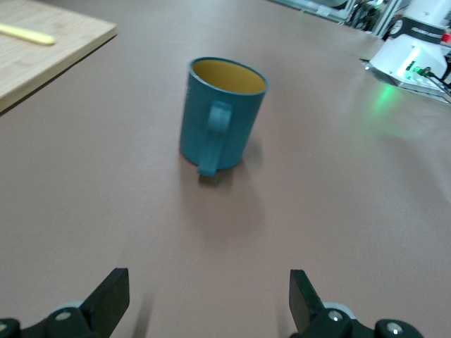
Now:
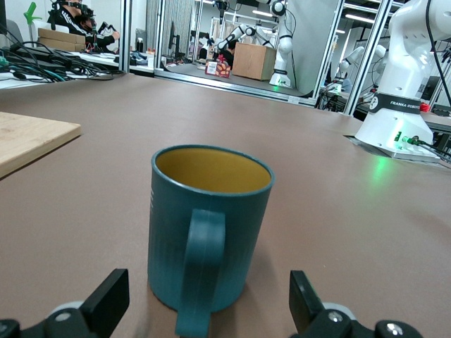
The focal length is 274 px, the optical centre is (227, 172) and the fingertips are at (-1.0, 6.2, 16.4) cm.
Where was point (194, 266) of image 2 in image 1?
[211, 132]
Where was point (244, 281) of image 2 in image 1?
[241, 156]
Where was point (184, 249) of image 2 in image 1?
[205, 126]
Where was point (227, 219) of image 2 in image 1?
[234, 109]
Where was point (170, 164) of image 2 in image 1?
[201, 69]
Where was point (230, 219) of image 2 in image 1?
[235, 109]
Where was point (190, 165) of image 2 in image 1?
[214, 71]
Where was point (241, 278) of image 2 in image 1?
[239, 152]
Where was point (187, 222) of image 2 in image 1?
[208, 107]
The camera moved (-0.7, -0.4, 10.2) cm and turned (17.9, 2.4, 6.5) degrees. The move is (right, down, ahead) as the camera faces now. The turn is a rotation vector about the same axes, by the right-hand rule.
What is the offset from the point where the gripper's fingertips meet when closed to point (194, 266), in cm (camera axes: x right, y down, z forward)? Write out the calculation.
Match in image 1: (211, 132)
Lens distortion: small
Corrected for the turn = (211, 132) rotated by (-17.9, -2.4, -6.5) degrees = (200, 221)
Parallax in y = 221 − 266 = -45 px
Pixels from centre = 221 − 172 = 49 px
Depth = (focal length × move down − pixels from centre × move ahead) / parallax = (274 × (-0.4) − 49 × 10.2) / (-45) = (-109.6 − 499.8) / (-45) = -609.4 / (-45) = 13.5 cm
Right of the camera = (x − centre x) × depth / focal length = (194 − 227) × 13.5 / 274 = -1.6 cm
Down from the camera = (y − centre y) × depth / focal length = (266 − 172) × 13.5 / 274 = 4.6 cm
From the fingertips = (right, down, depth) − fingertips = (-1.6, 4.6, 13.5) − (-1.0, 6.2, 16.4) = (-0.6, -1.6, -2.9) cm
If I closed now, would that point be between the fingertips? maybe
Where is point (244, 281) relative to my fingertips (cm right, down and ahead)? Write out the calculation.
Match in image 1: (241, 156)
Lens distortion: small
Corrected for the turn = (241, 156) rotated by (-17.9, -2.4, -6.5) degrees = (233, 242)
Parallax in y = 242 − 281 = -39 px
Pixels from centre = 242 − 172 = 70 px
Depth = (focal length × move down − pixels from centre × move ahead) / parallax = (274 × (-0.4) − 70 × 10.2) / (-39) = (-109.6 − 714) / (-39) = -823.6 / (-39) = 21.1 cm
Right of the camera = (x − centre x) × depth / focal length = (244 − 227) × 21.1 / 274 = 1.3 cm
Down from the camera = (y − centre y) × depth / focal length = (281 − 172) × 21.1 / 274 = 8.4 cm
From the fingertips = (right, down, depth) − fingertips = (1.3, 8.4, 21.1) − (-1.0, 6.2, 16.4) = (2.3, 2.2, 4.7) cm
If I closed now, would that point be between the fingertips? no
